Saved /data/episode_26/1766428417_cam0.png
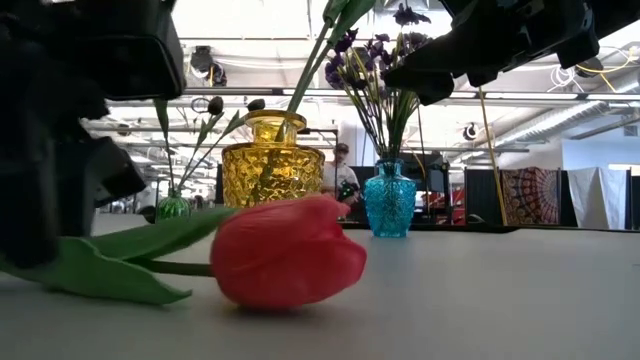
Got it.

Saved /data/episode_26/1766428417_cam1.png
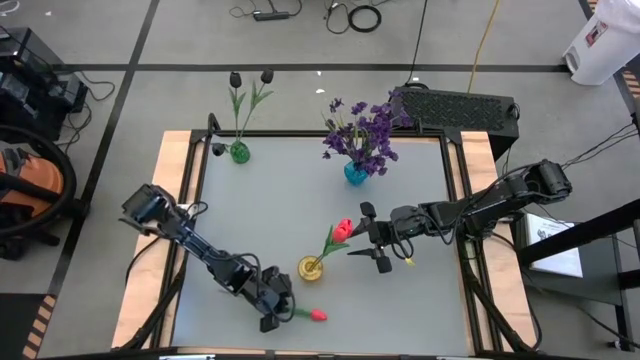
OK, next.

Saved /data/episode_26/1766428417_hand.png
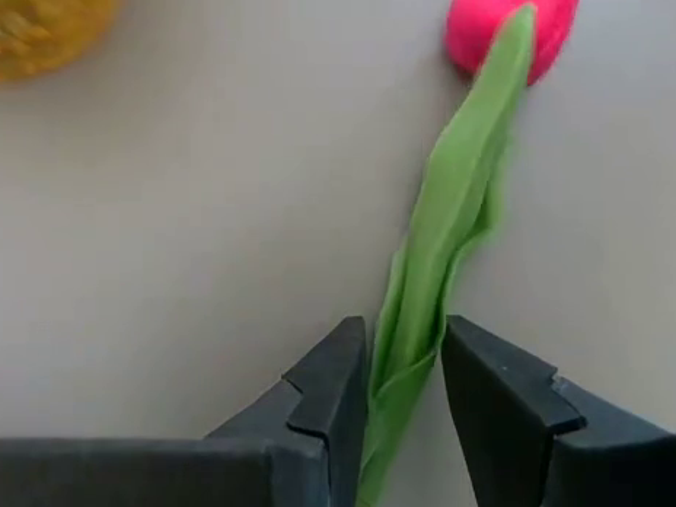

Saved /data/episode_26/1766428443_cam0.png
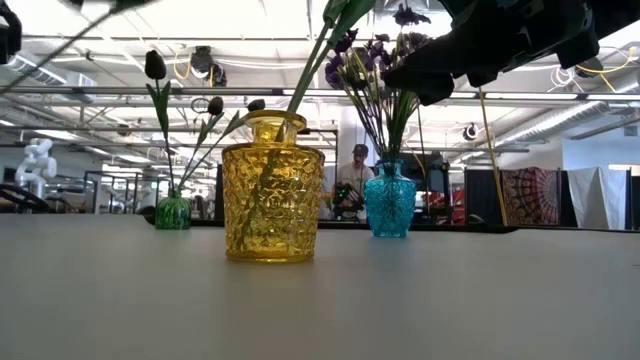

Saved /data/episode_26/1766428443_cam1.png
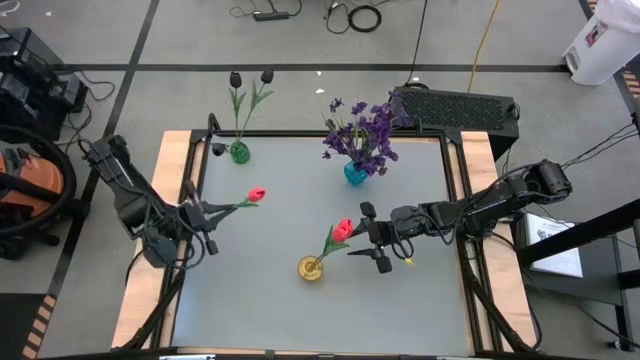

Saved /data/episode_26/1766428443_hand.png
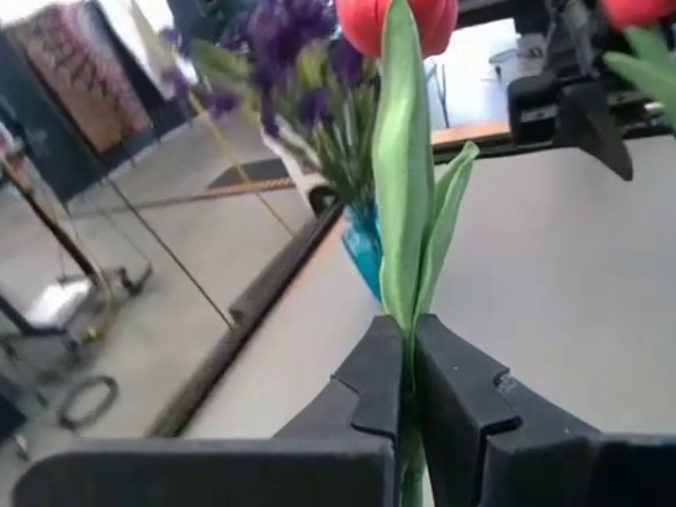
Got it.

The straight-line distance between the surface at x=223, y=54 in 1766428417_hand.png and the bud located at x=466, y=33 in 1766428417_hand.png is 6.0 centimeters.
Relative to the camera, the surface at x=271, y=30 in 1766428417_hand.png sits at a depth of 11.9 centimeters.
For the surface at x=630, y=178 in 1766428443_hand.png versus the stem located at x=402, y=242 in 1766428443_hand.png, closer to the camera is the stem located at x=402, y=242 in 1766428443_hand.png.
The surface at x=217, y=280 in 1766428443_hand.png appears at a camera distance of 262.5 centimeters.
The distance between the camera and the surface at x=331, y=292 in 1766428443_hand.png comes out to 63.5 centimeters.
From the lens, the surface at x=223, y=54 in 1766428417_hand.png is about 11.4 centimeters away.
